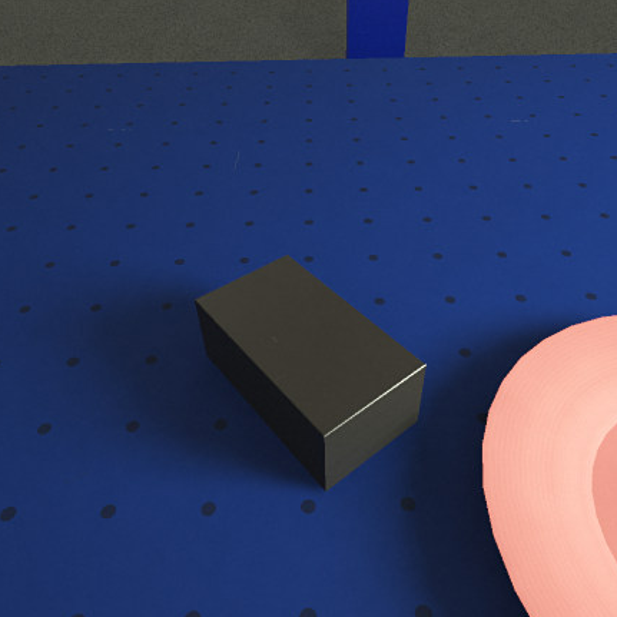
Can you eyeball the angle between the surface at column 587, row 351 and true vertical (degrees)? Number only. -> 75
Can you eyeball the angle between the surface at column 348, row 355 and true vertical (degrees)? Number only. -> 90
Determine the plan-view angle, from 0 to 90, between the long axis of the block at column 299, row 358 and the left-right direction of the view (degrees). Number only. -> 52
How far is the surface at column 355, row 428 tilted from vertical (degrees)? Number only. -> 0
